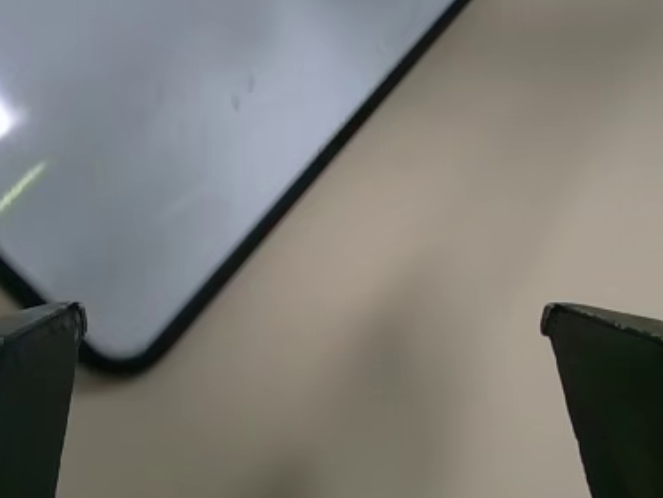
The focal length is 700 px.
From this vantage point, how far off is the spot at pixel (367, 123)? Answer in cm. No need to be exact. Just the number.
20
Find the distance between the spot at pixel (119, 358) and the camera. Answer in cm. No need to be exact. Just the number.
14
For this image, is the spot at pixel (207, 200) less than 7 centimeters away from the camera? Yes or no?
no
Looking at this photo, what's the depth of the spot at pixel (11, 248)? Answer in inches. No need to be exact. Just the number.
5
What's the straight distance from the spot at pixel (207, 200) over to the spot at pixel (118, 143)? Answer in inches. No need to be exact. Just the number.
1
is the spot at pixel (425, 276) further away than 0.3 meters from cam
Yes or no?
no
